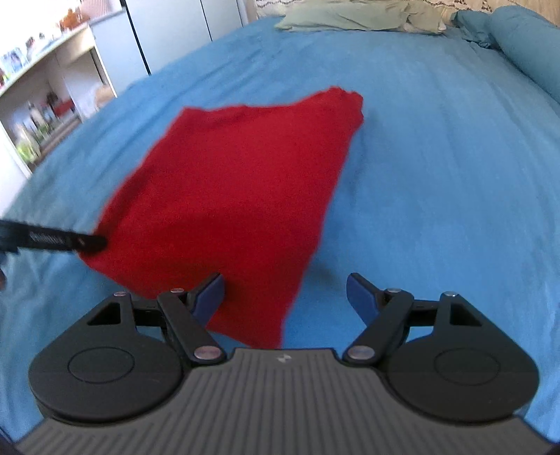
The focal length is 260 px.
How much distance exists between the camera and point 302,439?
0.034m

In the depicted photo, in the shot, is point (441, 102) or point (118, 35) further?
point (118, 35)

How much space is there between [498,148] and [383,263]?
222mm

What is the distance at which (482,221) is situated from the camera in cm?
17.7

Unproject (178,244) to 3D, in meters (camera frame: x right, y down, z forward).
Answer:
(-0.072, 0.012, 0.164)

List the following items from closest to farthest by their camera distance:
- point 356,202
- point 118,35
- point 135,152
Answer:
1. point 356,202
2. point 135,152
3. point 118,35

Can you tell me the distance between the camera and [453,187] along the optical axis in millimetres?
198

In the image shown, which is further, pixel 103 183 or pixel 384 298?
pixel 103 183

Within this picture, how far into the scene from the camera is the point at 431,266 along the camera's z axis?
0.547ft

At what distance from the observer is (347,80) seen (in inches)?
16.11

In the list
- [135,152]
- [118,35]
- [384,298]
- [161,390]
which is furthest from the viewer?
[118,35]

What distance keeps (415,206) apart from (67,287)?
1.134ft

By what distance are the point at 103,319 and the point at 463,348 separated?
0.372ft

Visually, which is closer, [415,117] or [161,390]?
[161,390]

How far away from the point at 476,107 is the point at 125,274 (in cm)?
49.8

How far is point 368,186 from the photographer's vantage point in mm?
216

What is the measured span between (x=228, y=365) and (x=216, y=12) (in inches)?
63.82

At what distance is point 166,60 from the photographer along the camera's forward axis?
895 millimetres

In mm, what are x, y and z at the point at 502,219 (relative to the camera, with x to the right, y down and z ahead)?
(196, -6, 172)

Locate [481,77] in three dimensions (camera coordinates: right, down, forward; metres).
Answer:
(0.480, -0.364, 0.413)

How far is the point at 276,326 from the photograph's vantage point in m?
0.140

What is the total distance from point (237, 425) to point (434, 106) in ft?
1.366

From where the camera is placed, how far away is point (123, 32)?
649 millimetres
